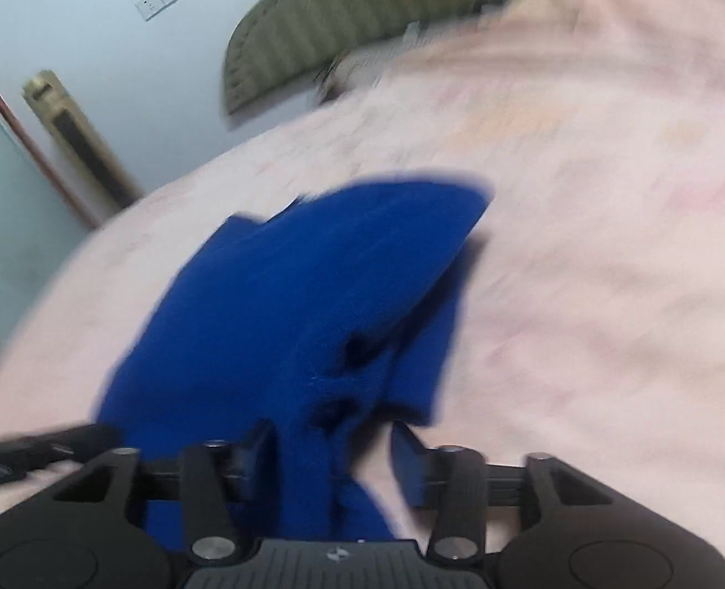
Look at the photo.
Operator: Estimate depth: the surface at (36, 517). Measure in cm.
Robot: ~4.6 centimetres
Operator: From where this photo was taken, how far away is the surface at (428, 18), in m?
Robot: ~1.200 metres
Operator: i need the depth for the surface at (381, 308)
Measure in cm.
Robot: ~15.6 centimetres
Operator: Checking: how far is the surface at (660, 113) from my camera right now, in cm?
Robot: ~23.6 centimetres
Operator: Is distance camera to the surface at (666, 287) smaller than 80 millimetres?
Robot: no
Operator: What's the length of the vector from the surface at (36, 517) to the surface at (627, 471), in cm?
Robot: ~16.2 centimetres
